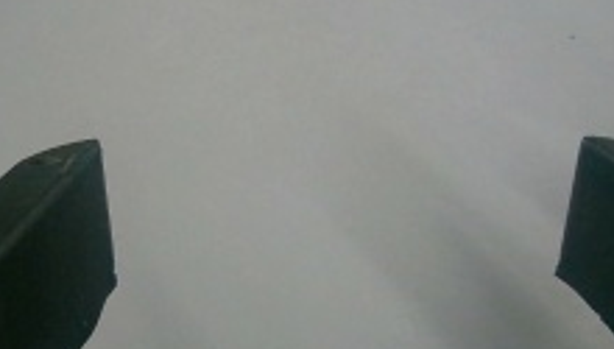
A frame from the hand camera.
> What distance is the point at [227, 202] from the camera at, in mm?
I'd estimate 179 mm.
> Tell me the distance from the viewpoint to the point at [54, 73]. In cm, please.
I'd estimate 23.5 cm.
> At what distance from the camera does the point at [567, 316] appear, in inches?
Roughly 5.2 in from the viewpoint.
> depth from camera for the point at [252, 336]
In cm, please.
The camera is 15.7 cm from the point at [252, 336].
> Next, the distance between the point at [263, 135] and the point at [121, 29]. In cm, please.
They're about 8.7 cm apart.
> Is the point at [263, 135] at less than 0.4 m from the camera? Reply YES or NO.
YES
